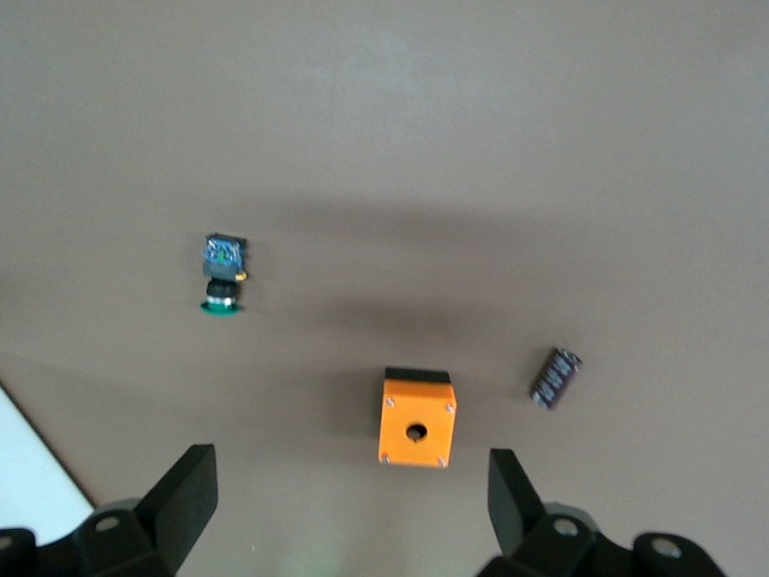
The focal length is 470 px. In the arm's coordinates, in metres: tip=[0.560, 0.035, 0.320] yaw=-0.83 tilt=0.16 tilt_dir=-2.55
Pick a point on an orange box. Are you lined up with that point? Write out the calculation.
Orange box: at (417, 399)
Going straight down, the gripper lands at: (381, 262)
Gap right in the picture ≈ 0.035 m
Gap up in the picture ≈ -0.126 m
Picture right, in the arm's axes = (cos(yaw), sin(yaw)) = (cos(-0.83), sin(-0.83)) = (0.675, -0.738)
Picture up, in the arm's axes = (-sin(yaw), cos(yaw)) = (0.738, 0.675)
Move = gap right × picture right + gap up × picture up = 0.035 × (0.675, -0.738) + (-0.126) × (0.738, 0.675) = (-0.069, -0.111) m
Target = tip + move = (0.560, 0.035) + (-0.069, -0.111) = (0.491, -0.076) m
Length of the move = √((-0.069)² + (-0.111)²) = 0.131 m
Lined up (within 0.02 m)? 0.131 ≥ 0.02, so no
